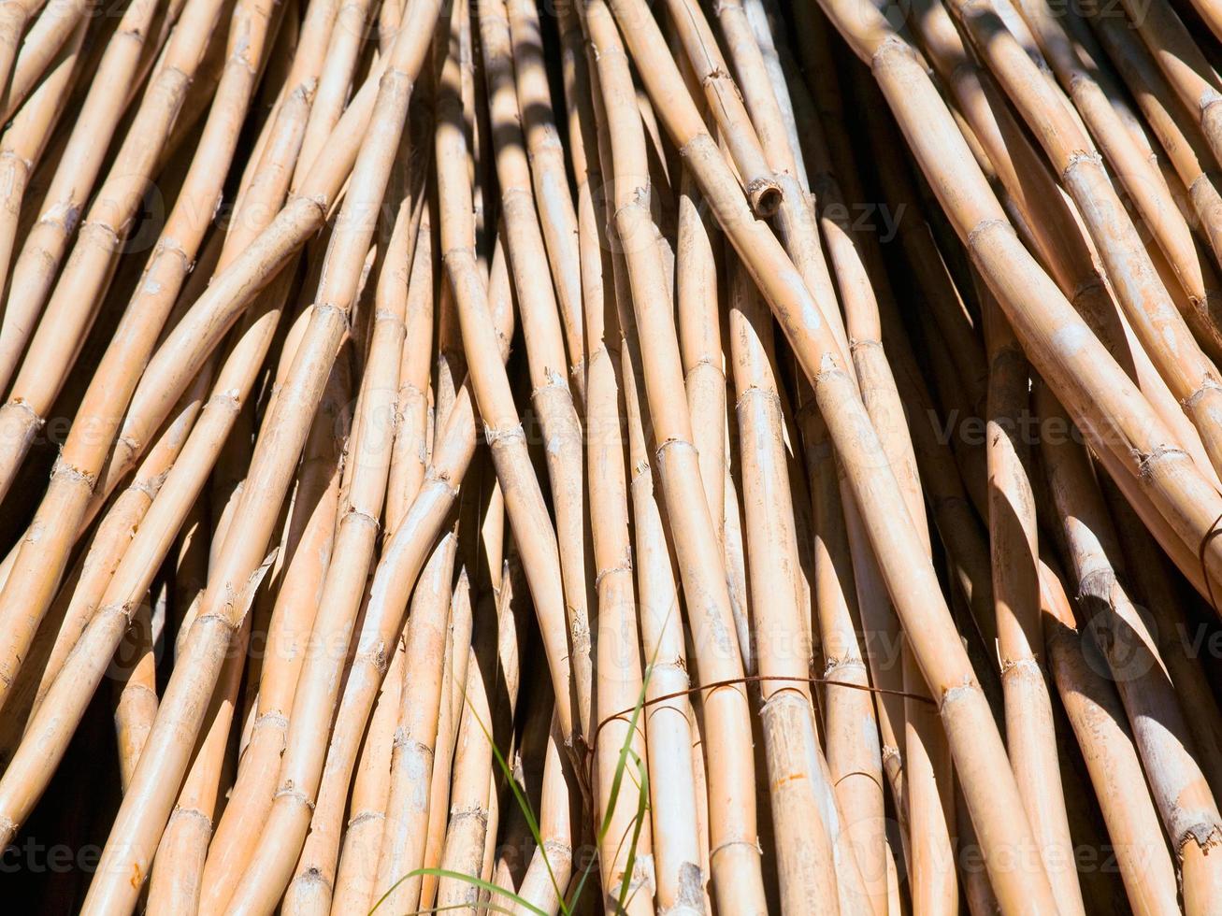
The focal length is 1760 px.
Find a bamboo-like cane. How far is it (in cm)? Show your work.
Location: (498, 398)
Edges: (454, 36), (572, 736)
Span in the image = √((572 - 454)² + (736 - 36)²) = 710 px
True span ≈ 48.0 cm
Depth = focal length · true span / span in the image = 1760 · 48.0 / 710 = 119.0 cm
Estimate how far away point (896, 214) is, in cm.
136.0
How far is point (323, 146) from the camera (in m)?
1.340
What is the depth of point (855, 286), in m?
1.224
